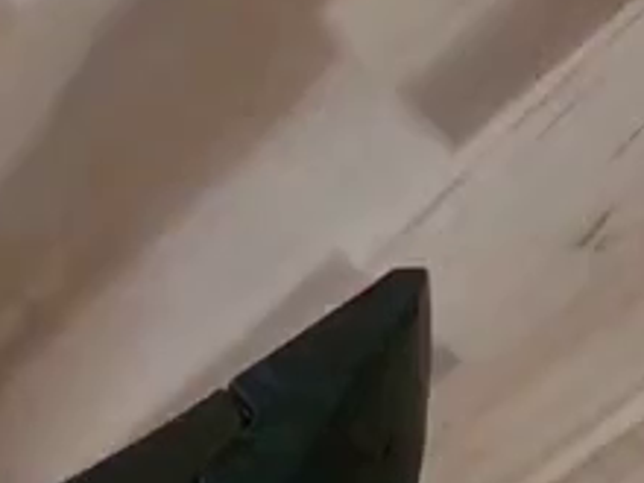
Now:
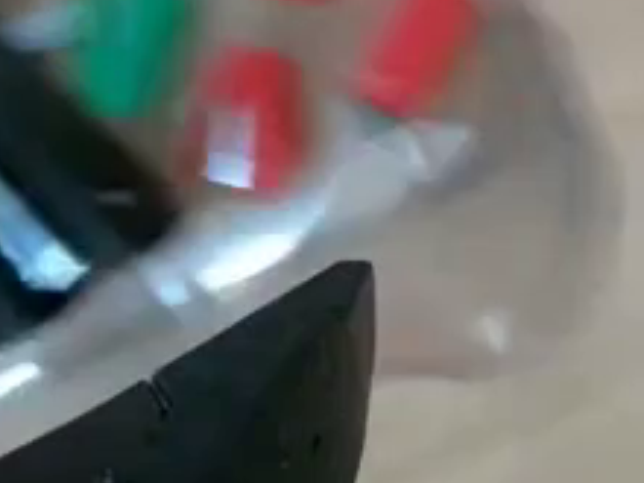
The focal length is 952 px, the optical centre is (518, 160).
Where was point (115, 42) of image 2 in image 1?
out of view
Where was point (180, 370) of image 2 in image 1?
on the gripper
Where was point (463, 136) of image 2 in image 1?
out of view
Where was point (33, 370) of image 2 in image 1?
out of view
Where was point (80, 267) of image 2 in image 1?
out of view
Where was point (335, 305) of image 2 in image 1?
on the gripper
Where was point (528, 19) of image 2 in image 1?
out of view
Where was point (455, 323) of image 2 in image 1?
out of view
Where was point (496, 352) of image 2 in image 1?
out of view
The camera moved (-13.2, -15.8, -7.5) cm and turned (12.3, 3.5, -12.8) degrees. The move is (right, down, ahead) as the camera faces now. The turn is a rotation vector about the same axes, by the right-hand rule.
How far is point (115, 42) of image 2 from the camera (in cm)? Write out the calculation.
In image 1: out of view, so can't triangulate
Depth ≈ 23.3 cm
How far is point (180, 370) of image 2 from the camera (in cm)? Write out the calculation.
In image 1: it moves with the camera, so can't triangulate
Depth ≈ 7.7 cm
